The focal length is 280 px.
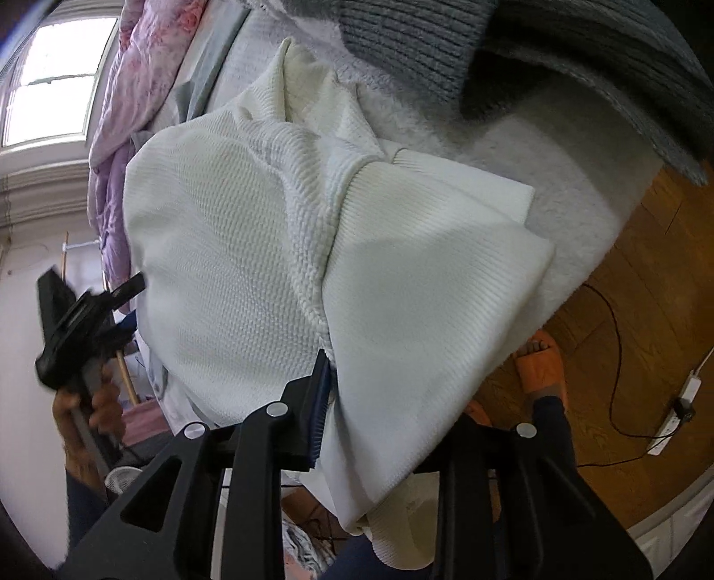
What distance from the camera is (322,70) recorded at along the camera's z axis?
139 millimetres

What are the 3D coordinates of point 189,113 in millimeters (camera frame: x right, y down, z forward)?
(-223, -243, 265)

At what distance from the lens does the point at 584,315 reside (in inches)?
20.74

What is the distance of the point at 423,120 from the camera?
0.118 m

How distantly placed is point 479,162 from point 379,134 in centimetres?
5.6

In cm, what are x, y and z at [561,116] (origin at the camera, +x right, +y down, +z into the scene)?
(9.2, -8.0, 7.9)

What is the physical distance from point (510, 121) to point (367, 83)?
8.5 cm

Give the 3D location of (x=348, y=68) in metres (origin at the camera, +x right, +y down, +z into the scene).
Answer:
(-0.004, -0.141, 0.132)

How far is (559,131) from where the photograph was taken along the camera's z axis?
0.082 meters

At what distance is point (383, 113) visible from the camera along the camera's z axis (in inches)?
5.07

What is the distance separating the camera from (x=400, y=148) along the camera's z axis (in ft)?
0.402

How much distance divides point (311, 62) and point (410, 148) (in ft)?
0.344

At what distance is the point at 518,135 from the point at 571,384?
76.7 cm

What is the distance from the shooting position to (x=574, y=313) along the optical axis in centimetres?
54.4

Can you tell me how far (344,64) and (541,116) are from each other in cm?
12.3

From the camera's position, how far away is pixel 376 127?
0.133 meters

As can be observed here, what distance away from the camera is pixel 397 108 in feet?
0.407
